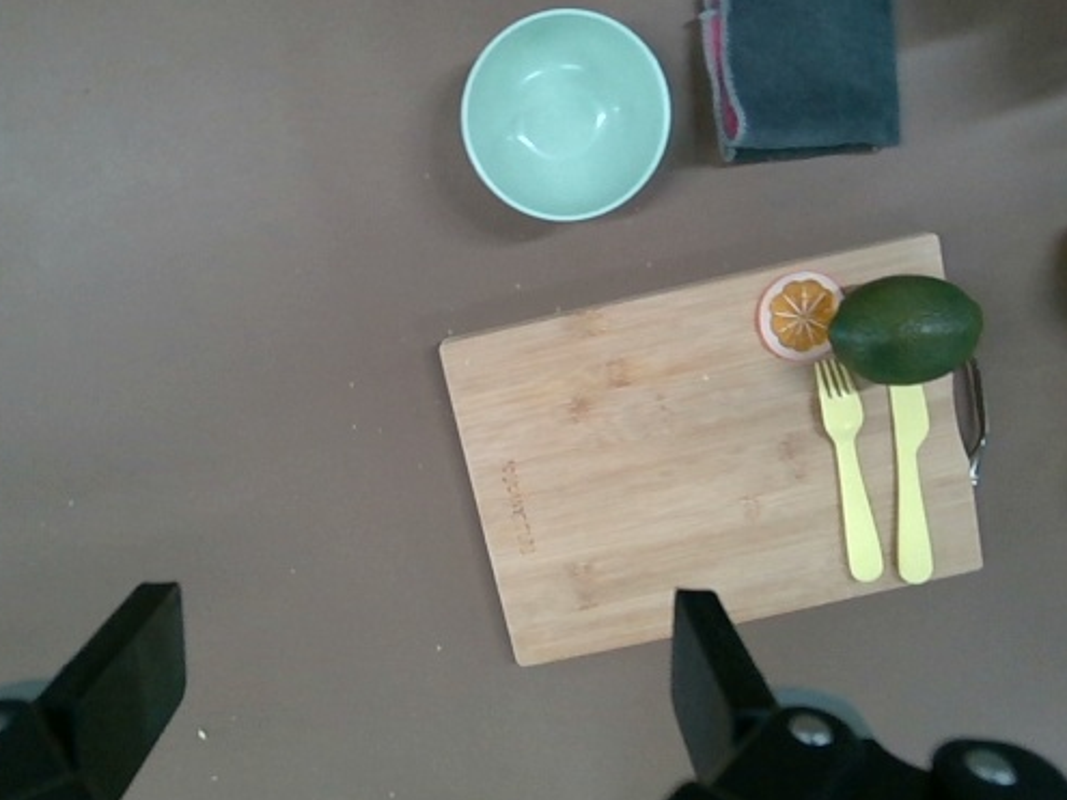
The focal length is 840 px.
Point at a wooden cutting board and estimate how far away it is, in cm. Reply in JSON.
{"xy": [649, 453], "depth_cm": 55.5}
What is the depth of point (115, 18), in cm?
52.7
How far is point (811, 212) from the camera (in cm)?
54.1
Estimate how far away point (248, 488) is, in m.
0.576
